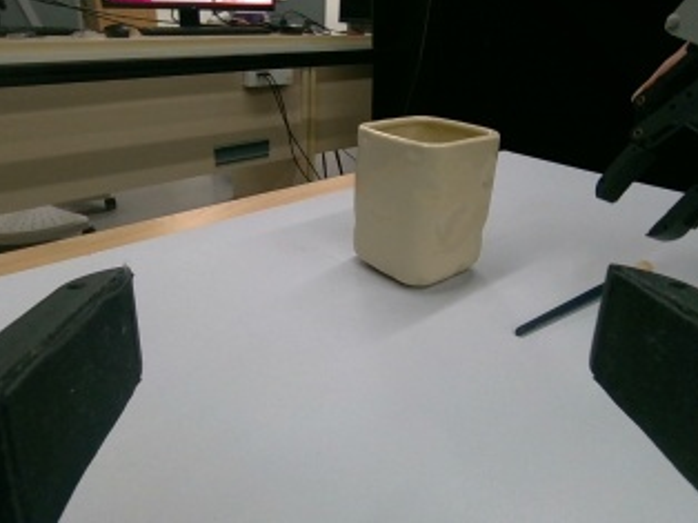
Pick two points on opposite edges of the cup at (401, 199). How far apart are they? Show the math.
Actual size ≈ 9.6 cm
Opposite edges: (354, 196), (487, 205)
Apparent size = √((487 - 354)² + (205 - 196)²) = 133 px
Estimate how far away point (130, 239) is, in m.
0.480
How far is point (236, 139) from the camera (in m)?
1.596
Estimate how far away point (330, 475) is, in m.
0.211
